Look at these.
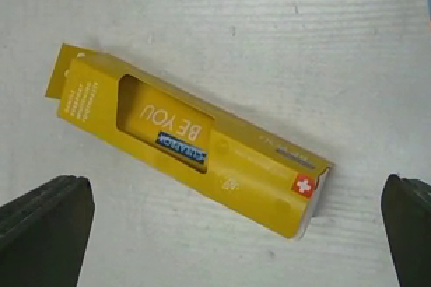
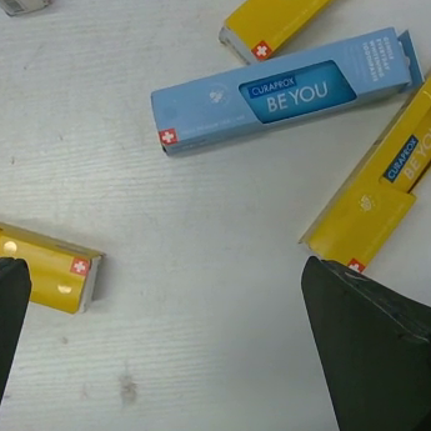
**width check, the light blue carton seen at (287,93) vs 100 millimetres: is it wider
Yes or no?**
no

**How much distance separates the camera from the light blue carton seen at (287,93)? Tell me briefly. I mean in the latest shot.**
313 millimetres, roughly.

